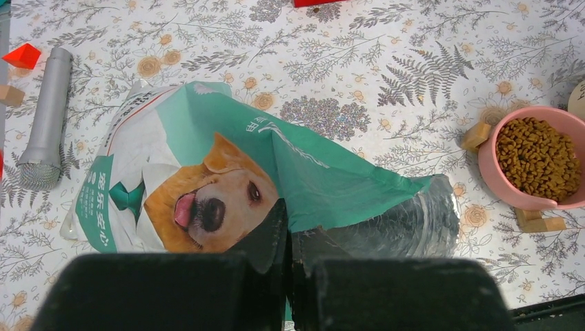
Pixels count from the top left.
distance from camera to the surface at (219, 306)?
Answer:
3.1 cm
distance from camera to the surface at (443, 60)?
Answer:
44.7 cm
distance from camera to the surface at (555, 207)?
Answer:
31.7 cm
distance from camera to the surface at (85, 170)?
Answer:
44.2 cm
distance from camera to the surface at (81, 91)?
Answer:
48.0 cm
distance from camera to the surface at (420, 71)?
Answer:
44.4 cm
